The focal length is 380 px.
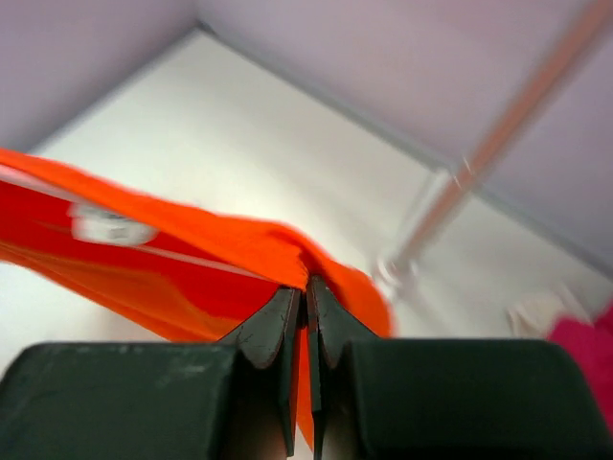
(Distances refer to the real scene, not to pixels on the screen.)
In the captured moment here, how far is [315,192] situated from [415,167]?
173 millimetres

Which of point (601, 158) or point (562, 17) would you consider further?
point (601, 158)

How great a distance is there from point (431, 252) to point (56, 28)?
670mm

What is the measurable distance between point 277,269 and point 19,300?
554 mm

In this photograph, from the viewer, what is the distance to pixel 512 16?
40.9cm

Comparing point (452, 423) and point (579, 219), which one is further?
point (579, 219)

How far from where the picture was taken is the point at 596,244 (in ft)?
1.799

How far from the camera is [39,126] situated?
2.119ft

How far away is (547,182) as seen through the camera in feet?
1.741

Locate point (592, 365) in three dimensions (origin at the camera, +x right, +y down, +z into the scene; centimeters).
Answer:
(30.7, 14.5, 39.6)

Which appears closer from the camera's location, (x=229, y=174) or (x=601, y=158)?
(x=601, y=158)

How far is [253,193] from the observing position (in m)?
0.601

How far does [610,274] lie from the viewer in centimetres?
54.7

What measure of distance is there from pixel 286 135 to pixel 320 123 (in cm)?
6.5

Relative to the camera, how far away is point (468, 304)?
524 mm

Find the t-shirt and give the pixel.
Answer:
(192, 278)

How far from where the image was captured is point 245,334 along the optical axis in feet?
0.276

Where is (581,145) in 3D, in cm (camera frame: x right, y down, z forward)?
(34.5, -10.3, 46.1)
